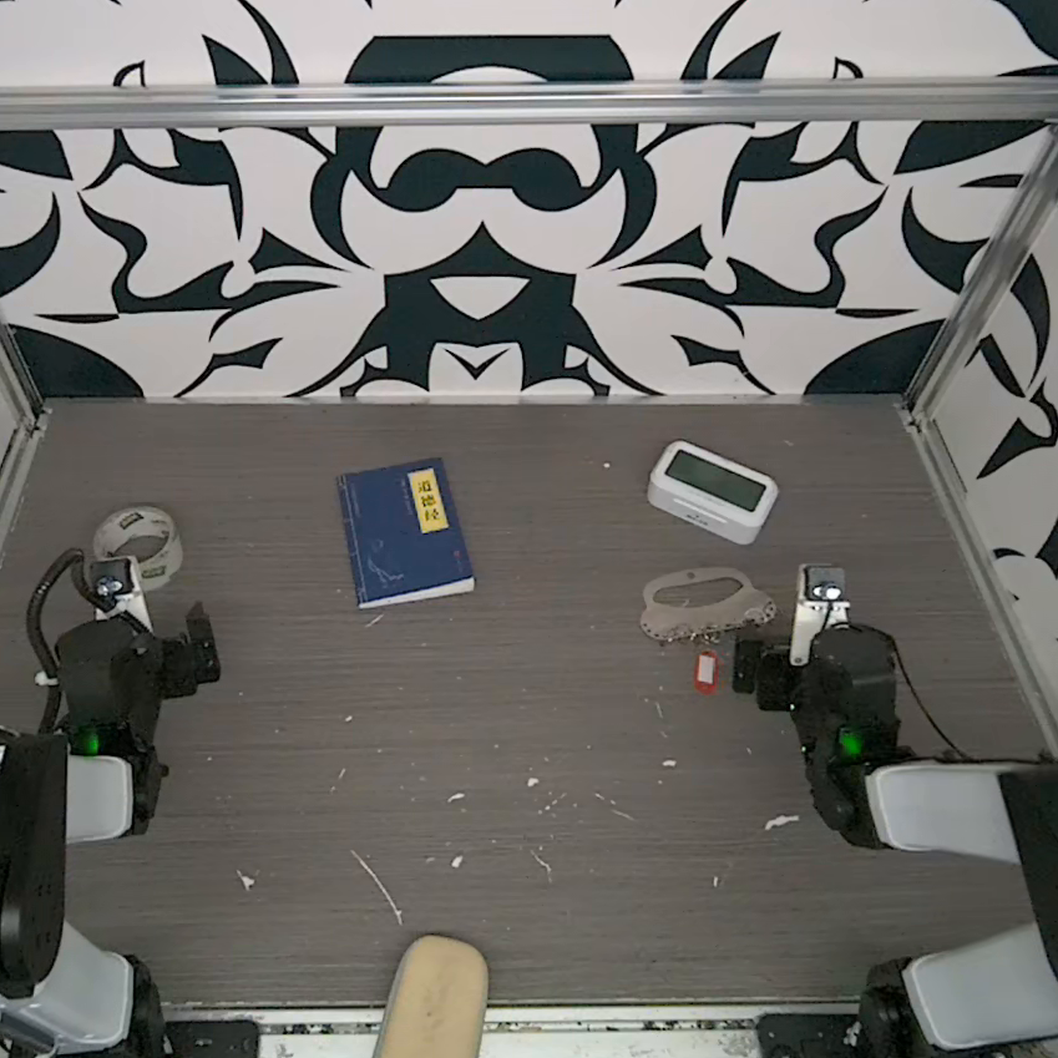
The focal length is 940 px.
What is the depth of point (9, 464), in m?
1.236
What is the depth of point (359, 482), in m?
1.131
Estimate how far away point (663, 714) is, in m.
0.963
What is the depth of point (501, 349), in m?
1.216
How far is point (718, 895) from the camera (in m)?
0.847
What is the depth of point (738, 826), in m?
0.888
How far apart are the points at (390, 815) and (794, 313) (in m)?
0.773
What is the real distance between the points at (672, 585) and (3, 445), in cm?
87.0
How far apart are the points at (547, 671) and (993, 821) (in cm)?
47.9
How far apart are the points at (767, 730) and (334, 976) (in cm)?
47.5
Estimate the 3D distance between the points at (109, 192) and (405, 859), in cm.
76.3
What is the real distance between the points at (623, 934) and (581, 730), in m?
0.194
